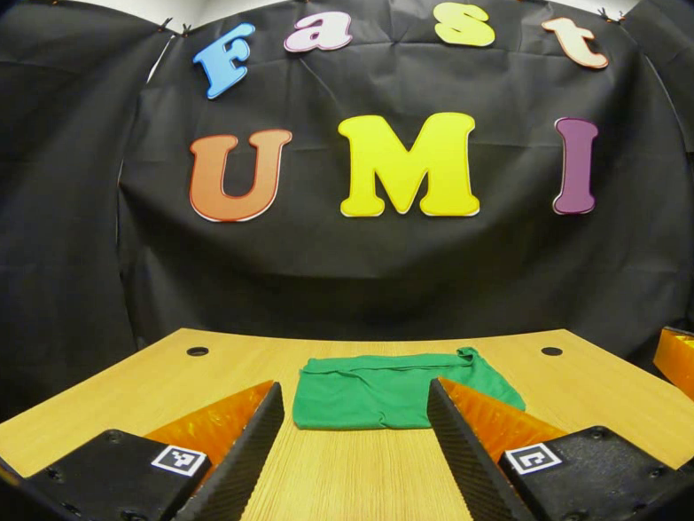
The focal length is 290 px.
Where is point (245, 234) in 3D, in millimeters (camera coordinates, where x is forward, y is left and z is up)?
(646, 244, 70)

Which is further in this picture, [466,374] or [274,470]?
[466,374]

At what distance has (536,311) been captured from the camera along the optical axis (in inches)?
24.70

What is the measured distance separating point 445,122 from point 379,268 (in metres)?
0.446

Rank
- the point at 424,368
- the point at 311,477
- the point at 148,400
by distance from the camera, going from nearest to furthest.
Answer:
the point at 311,477 < the point at 148,400 < the point at 424,368

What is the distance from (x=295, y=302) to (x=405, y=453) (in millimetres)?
473

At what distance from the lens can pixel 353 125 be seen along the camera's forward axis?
620 mm

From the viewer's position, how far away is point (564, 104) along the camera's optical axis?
0.491 metres

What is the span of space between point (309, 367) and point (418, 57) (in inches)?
35.94

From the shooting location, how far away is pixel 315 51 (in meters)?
0.600

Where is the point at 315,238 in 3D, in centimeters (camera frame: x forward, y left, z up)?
(64.3, 7.1, 5.7)

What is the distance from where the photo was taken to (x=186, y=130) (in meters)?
0.641

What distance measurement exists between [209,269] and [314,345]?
0.347 meters

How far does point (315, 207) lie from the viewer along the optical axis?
64.1 centimetres

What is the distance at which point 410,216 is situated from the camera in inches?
24.91

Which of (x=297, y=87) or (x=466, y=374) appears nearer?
(x=466, y=374)

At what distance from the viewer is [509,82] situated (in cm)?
53.4

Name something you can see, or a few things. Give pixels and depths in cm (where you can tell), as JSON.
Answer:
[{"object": "bench", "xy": [350, 507]}, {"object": "green shirt", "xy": [391, 388], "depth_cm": 42.0}]
